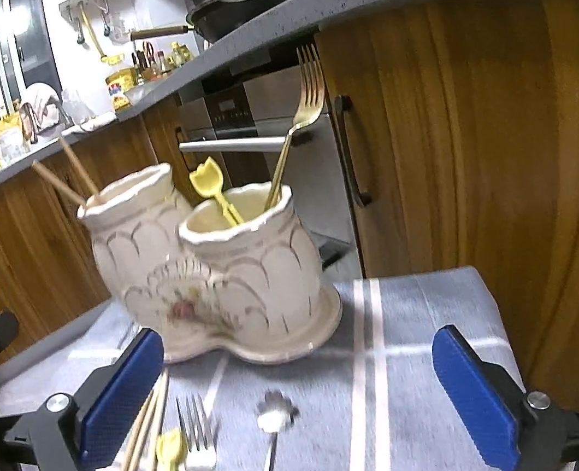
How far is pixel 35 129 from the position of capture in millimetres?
1184

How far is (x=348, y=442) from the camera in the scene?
17.1 cm

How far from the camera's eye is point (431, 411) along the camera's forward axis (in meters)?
0.172

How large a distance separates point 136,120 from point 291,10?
1.070 metres

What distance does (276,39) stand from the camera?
0.397 meters

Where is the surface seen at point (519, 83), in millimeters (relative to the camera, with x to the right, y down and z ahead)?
(196, -131, 217)

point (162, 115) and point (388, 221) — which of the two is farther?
point (162, 115)

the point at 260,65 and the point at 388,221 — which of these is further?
the point at 260,65

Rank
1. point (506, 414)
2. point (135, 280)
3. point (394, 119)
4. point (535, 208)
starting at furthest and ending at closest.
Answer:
point (394, 119) → point (535, 208) → point (135, 280) → point (506, 414)

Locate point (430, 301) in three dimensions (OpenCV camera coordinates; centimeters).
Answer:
(11.6, 5.4, 25.6)

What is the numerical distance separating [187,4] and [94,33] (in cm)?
53.9

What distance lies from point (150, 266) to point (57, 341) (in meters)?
1.388

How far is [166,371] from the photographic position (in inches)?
10.25

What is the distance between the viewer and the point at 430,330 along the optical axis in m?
0.230

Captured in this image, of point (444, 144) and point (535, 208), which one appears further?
point (444, 144)

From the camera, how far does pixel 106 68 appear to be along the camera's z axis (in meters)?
1.433

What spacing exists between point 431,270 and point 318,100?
0.954ft

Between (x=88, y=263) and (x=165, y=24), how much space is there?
1.225m

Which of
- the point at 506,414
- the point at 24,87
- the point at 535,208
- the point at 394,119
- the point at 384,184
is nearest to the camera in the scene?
the point at 506,414

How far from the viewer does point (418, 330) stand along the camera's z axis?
23.4 cm

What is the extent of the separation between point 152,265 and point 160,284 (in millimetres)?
15

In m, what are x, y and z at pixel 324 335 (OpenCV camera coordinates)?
(0.024, 0.070, 0.230)

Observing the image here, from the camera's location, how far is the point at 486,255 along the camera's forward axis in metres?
0.330
